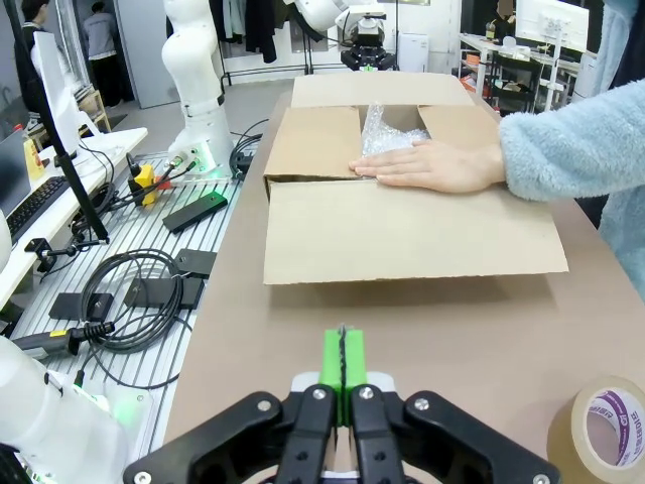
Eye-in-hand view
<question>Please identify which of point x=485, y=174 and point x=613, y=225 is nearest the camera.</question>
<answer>Point x=485, y=174 is nearer.</answer>
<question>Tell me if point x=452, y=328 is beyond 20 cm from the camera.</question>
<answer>Yes.</answer>
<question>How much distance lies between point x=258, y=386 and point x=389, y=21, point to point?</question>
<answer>About 428 cm.</answer>
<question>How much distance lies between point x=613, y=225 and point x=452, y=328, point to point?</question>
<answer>Roughly 39 cm.</answer>
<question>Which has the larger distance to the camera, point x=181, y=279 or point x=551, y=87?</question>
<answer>Point x=551, y=87.</answer>
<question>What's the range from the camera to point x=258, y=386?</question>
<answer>33 cm from the camera.</answer>
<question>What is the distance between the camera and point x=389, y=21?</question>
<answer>Maybe 350 cm.</answer>
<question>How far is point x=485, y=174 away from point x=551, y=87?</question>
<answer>roughly 293 cm</answer>
